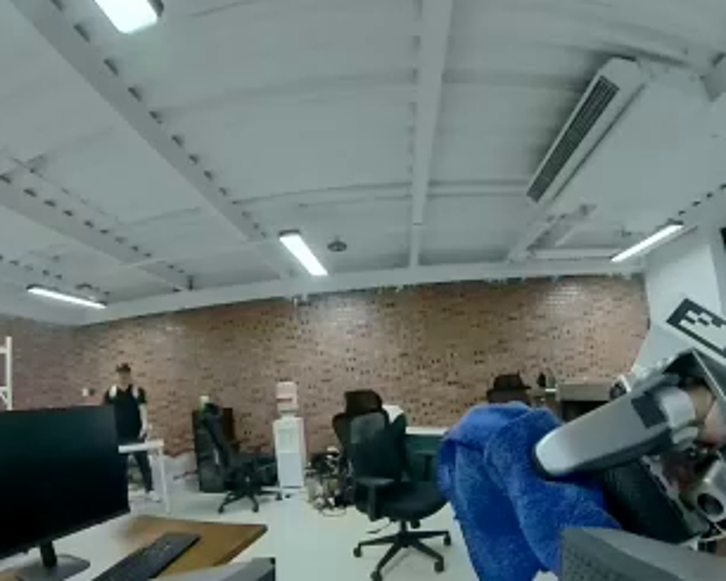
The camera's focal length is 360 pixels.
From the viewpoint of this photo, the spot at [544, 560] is 13 cm away.
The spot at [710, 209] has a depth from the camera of 299 cm.
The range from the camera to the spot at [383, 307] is 480 cm.
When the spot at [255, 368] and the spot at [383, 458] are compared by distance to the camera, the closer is the spot at [383, 458].
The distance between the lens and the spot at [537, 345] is 445 cm.
